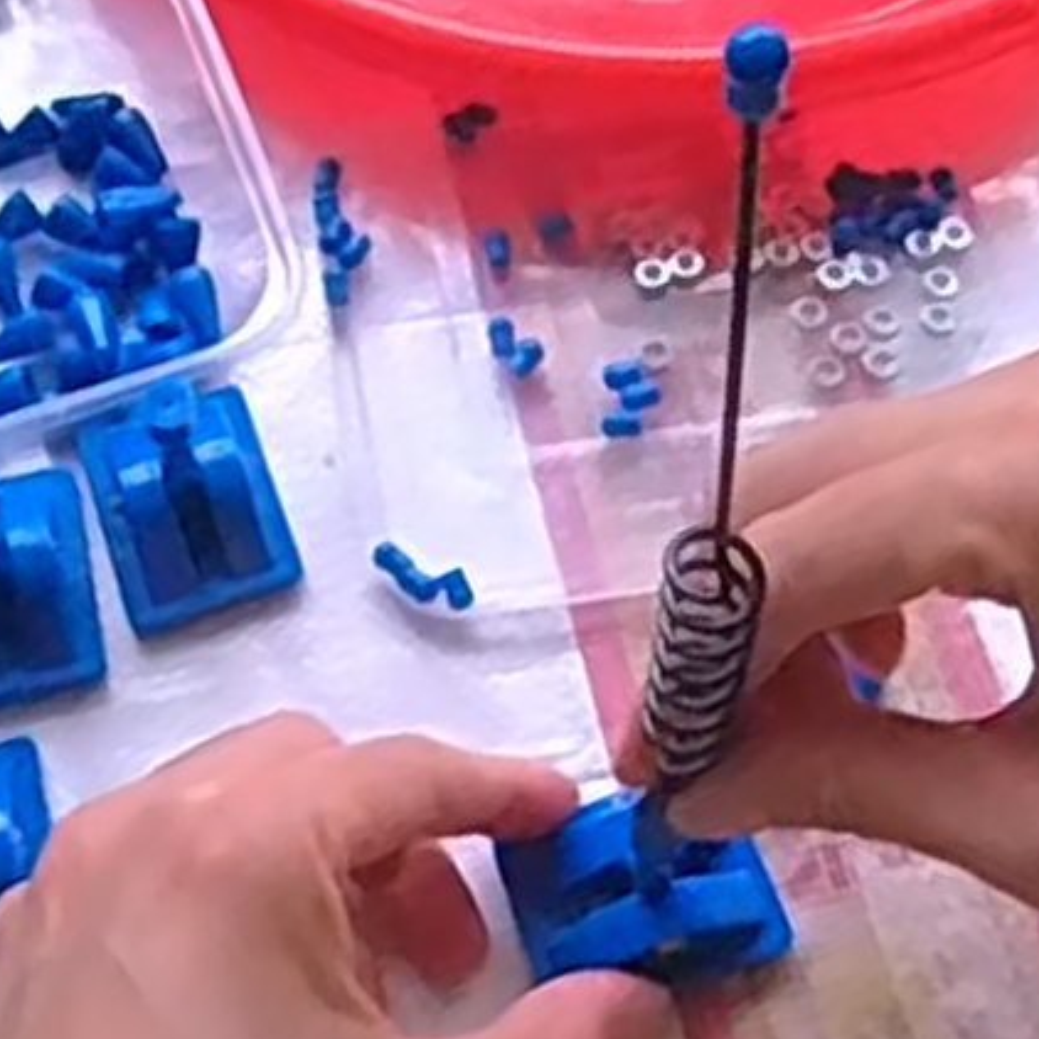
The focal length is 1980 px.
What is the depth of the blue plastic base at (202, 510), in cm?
37.8
